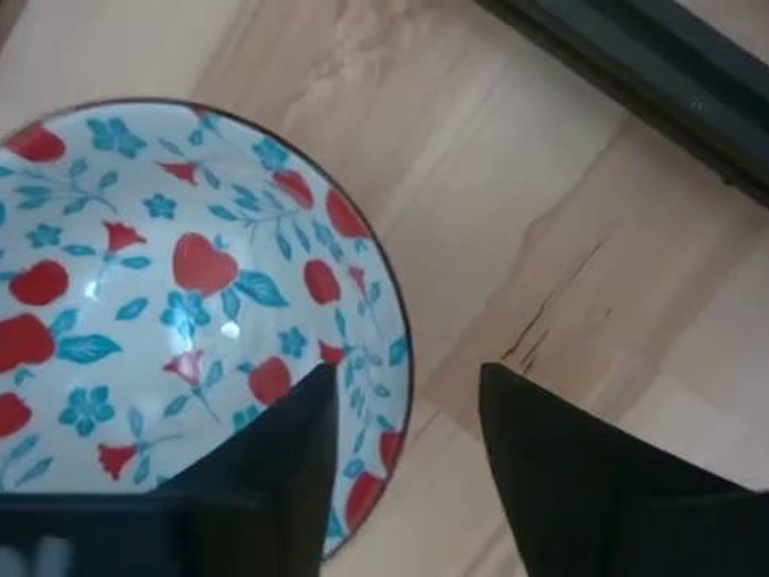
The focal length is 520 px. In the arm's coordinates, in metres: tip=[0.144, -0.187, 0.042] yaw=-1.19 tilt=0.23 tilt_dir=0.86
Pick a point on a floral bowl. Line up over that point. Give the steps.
Floral bowl: at (157, 313)
Going straight down, the gripper lands at: (409, 376)
Error right in the picture ≈ -0.078 m
Error up in the picture ≈ 0.003 m
Picture right, in the arm's axes = (cos(yaw), sin(yaw)) = (cos(-1.19), sin(-1.19)) = (0.372, -0.928)
Picture up, in the arm's axes = (-sin(yaw), cos(yaw)) = (0.928, 0.372)
Move = error right × picture right + error up × picture up = -0.078 × (0.372, -0.928) + 0.003 × (0.928, 0.372) = (-0.026, 0.074) m
Goal = tip + move = (0.144, -0.187) + (-0.026, 0.074) = (0.118, -0.113) m
Distance to move = √((-0.026)² + 0.074²) = 0.078 m
Already lined up (within 0.02 m)? 0.078 ≥ 0.02, so no
